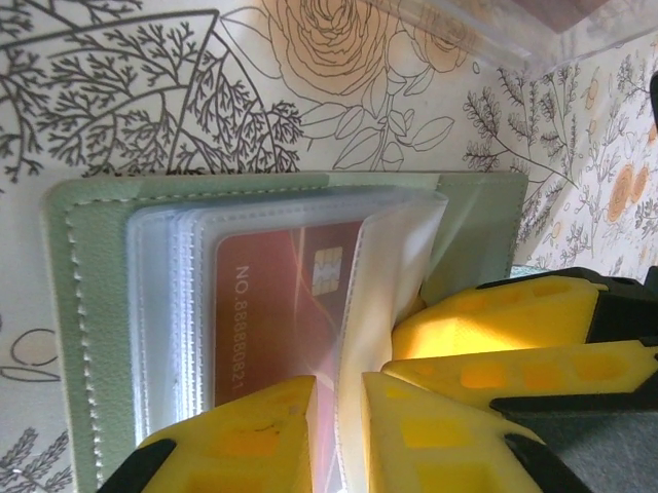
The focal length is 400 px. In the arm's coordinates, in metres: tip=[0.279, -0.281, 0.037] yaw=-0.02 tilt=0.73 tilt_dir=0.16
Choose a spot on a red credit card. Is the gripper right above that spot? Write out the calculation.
Red credit card: at (267, 308)
Where the gripper would land: (318, 377)
Gap right in the picture ≈ -0.013 m
Gap up in the picture ≈ 0.025 m
Picture right, in the arm's axes = (cos(yaw), sin(yaw)) = (cos(-0.02), sin(-0.02)) = (1.000, -0.020)
Picture up, in the arm's axes = (-sin(yaw), cos(yaw)) = (0.020, 1.000)
Move = gap right × picture right + gap up × picture up = -0.013 × (1.000, -0.020) + 0.025 × (0.020, 1.000) = (-0.012, 0.025) m
Target = tip + move = (0.279, -0.281) + (-0.012, 0.025) = (0.267, -0.256) m
Distance to move = √((-0.012)² + 0.025²) = 0.028 m
Lined up (within 0.02 m)? 0.028 ≥ 0.02, so no
